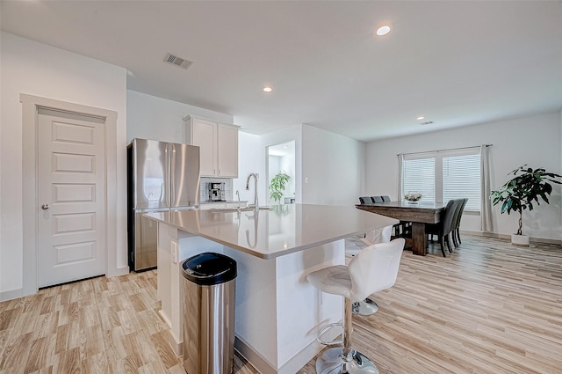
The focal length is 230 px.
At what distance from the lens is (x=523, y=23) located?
7.13 ft

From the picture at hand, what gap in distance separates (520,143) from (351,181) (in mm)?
3887

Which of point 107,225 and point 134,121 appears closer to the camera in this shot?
point 107,225

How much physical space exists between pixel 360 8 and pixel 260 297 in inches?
97.2

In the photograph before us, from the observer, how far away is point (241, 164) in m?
6.62

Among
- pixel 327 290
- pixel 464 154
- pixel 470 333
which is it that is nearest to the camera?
pixel 327 290

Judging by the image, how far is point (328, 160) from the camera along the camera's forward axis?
6.40m

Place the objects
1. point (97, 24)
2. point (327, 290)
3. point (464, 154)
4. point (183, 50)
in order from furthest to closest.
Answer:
point (464, 154) → point (183, 50) → point (97, 24) → point (327, 290)

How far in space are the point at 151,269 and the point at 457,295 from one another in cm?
386

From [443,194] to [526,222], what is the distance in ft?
5.48

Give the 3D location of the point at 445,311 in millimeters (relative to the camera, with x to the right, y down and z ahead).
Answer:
(1587, 1194, 2191)

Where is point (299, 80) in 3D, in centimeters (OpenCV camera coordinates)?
(28, -157, 336)

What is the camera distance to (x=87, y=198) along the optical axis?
2.88 meters

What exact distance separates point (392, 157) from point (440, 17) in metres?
5.56

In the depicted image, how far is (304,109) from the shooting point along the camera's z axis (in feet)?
15.0

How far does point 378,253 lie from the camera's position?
121 cm

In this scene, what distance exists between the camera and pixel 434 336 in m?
1.81

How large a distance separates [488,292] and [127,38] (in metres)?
4.81

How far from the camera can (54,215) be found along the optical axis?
2.71 m

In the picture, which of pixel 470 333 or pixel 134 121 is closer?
pixel 470 333

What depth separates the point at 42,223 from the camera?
2633 mm

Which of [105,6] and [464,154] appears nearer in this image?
[105,6]

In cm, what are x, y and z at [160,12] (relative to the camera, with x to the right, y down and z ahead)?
(-108, -156, 204)
